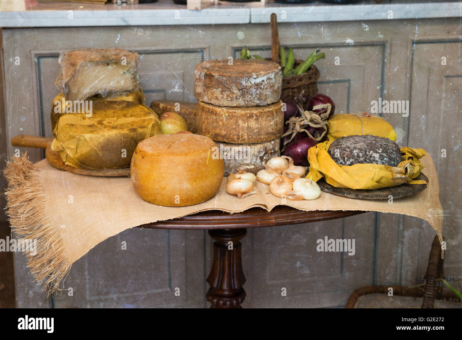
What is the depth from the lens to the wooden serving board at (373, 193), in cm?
128.7
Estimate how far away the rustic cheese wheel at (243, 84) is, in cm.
135.2
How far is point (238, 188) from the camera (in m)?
1.305
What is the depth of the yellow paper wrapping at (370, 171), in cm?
130.1
